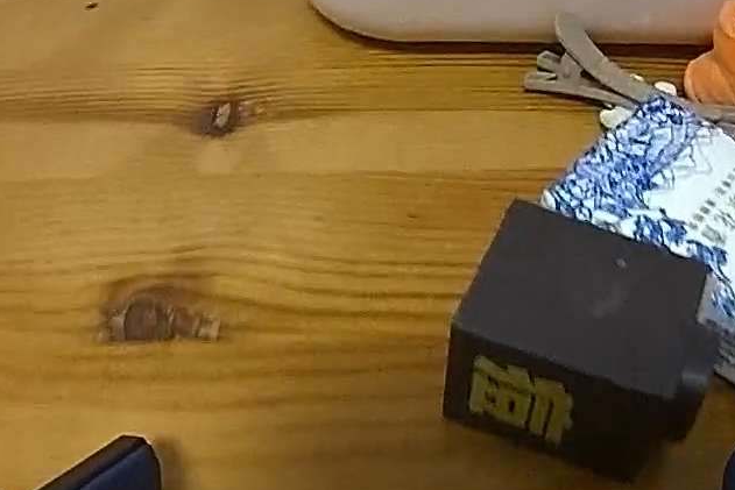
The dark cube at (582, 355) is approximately 44 millimetres in width.
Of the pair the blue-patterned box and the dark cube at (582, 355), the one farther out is the blue-patterned box.
